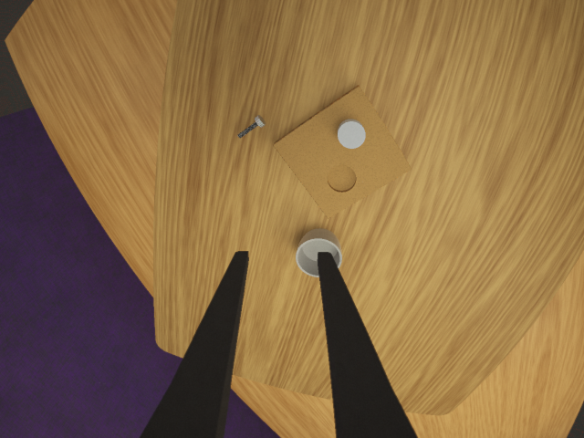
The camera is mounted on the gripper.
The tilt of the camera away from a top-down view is 28 degrees.
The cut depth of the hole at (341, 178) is 0.4 cm.
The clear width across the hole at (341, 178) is 2.3 cm.
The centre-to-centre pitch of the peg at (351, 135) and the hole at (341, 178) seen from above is 3.8 cm.
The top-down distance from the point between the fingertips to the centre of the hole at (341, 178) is 3.2 cm.
